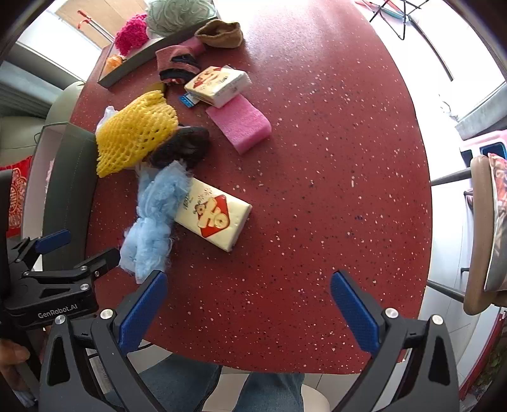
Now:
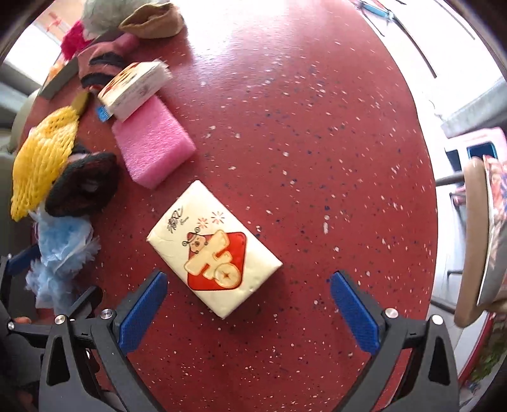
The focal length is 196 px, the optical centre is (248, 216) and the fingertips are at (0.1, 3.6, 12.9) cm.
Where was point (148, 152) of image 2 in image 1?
[243, 129]
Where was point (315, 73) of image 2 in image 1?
[343, 86]
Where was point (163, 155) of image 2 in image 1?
[255, 131]
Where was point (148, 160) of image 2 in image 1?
[244, 133]
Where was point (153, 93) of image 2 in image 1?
[239, 92]
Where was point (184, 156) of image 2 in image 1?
[265, 134]
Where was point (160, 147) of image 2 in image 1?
[252, 126]
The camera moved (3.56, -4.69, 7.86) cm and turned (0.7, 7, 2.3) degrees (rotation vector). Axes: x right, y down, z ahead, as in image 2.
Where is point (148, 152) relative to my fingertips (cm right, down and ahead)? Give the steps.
Same point in image 1: (243, 129)
Lens distortion: too large to triangulate
Depth ≈ 11.7 cm
Right of the camera ≈ -6.9 cm
Down from the camera ≈ -4.4 cm
From the fingertips = (right, down, depth) - fingertips = (-6.9, -4.4, 11.7) - (0.1, 3.6, 12.9) = (-7.0, -8.0, -1.2) cm
If I closed now, would that point be between the fingertips? no
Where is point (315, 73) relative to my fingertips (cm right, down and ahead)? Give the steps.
Same point in image 1: (343, 86)
Lens distortion: too large to triangulate
Depth ≈ 13.8 cm
Right of the camera ≈ 6.2 cm
Down from the camera ≈ -13.4 cm
From the fingertips = (right, down, depth) - fingertips = (6.2, -13.4, 13.8) - (0.1, 3.6, 12.9) = (6.1, -17.0, 0.9) cm
If I closed now, would that point be between the fingertips? no
